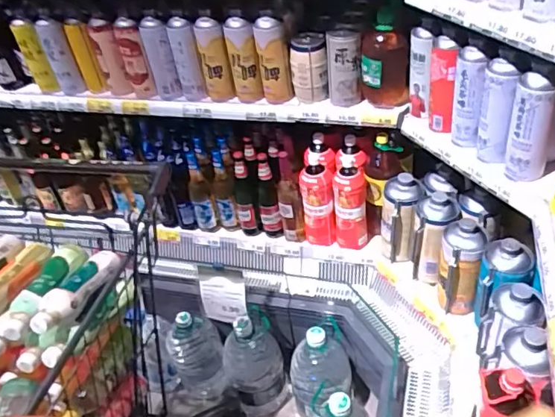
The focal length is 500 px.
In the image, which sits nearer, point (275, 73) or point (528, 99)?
point (528, 99)

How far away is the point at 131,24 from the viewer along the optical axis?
1.42 metres

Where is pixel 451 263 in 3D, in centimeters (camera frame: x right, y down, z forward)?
(41.7, 13.2, 118.0)

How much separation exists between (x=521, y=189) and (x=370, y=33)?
514 millimetres

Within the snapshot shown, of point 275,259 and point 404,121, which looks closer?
point 404,121

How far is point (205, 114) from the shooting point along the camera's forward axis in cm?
149.7

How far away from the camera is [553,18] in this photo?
31.66 inches

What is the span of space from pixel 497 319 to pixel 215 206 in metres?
0.91

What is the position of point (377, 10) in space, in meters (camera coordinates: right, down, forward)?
(0.238, -0.469, 1.168)

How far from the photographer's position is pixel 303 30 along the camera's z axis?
1319 millimetres

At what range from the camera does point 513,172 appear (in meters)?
1.01

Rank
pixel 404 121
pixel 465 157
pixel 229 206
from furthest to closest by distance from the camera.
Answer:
pixel 229 206
pixel 404 121
pixel 465 157

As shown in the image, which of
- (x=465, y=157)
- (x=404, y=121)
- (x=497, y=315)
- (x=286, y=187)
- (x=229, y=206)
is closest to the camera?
(x=497, y=315)

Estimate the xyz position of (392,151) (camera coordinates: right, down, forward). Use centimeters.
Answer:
(33.2, -16.5, 141.8)

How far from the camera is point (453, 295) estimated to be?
1.24 m

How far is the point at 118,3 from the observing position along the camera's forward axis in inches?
54.95

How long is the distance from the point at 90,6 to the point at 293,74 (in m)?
0.61

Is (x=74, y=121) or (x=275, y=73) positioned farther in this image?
(x=74, y=121)

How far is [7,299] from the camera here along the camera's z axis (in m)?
0.94

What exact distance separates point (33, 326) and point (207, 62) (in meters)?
0.85

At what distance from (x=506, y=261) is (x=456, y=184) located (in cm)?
30.1

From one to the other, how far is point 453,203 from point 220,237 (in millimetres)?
750

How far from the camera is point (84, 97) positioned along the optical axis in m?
1.60
